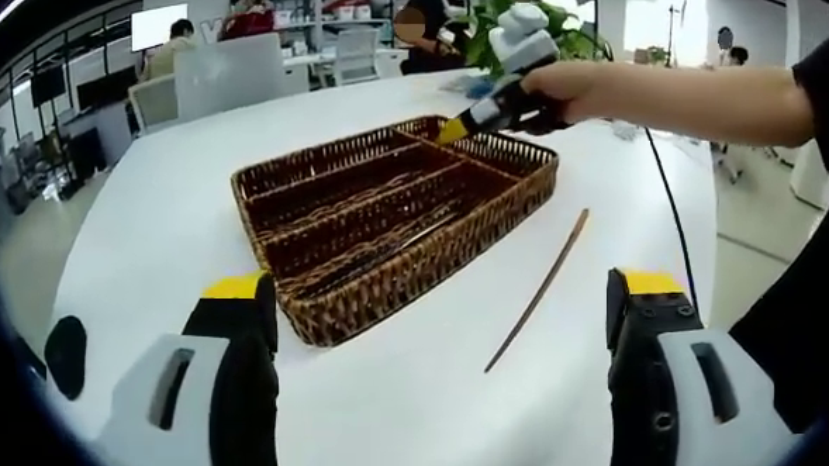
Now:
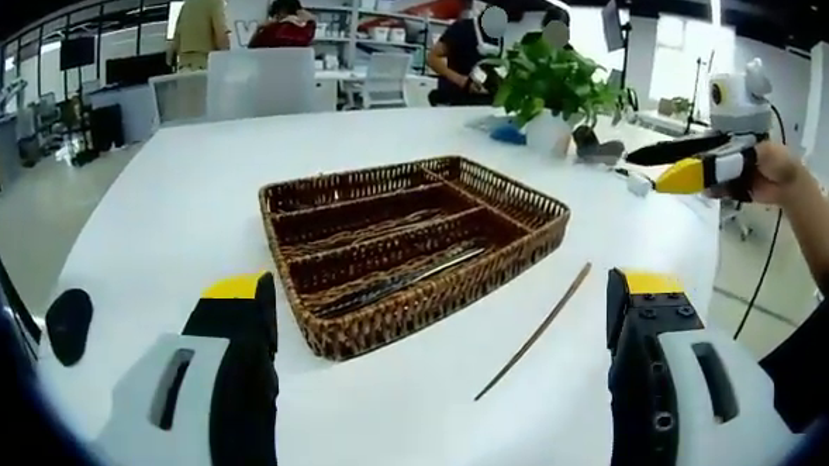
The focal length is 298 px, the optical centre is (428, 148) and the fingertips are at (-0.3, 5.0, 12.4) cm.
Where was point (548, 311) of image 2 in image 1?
[550, 262]
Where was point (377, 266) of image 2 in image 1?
[361, 238]
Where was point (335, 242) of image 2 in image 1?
[315, 218]
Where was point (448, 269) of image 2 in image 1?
[436, 230]
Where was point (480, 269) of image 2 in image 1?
[470, 226]
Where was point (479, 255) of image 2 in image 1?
[467, 211]
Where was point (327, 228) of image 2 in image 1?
[305, 205]
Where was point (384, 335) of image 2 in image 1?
[376, 311]
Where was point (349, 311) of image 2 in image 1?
[332, 288]
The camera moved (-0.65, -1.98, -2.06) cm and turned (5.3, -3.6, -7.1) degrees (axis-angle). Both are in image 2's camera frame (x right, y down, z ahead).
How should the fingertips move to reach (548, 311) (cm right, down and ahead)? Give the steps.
Same point in image 1: (550, 262)
Lens distortion: too large to triangulate
Estimated depth ≈ 25.3 cm
Right of the camera ≈ 12.2 cm
Down from the camera ≈ 16.5 cm
Offset = (right, down, depth) − fingertips = (12.2, 16.5, 25.3) − (-0.3, 5.0, 12.4) = (12.5, 11.5, 12.9) cm
Would closing now pinch that exact spot? no
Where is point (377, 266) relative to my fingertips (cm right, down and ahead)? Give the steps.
Same point in image 1: (361, 238)
Lens distortion: small
Corrected for the turn = (361, 238) rotated by (-5.3, 3.6, 7.1) degrees = (366, 259)
Disparity in x = 366 − 377 = -11 px
Pixels from centre = 366 − 428 = -62 px
Depth = (focal length × move right − pixels from centre × move ahead) ÷ disparity = (298 × (-0.65) − (-62) × (-2.06)) ÷ (-11) = (-193.7 − 127.72) ÷ (-11) = -321.42 ÷ (-11) = 29.2 cm
Right of the camera ≈ -5.3 cm
Down from the camera ≈ 12.4 cm
Offset = (right, down, depth) − fingertips = (-5.3, 12.4, 29.2) − (-0.3, 5.0, 12.4) = (-5.0, 7.4, 16.8) cm
Would closing now pinch that exact spot? no
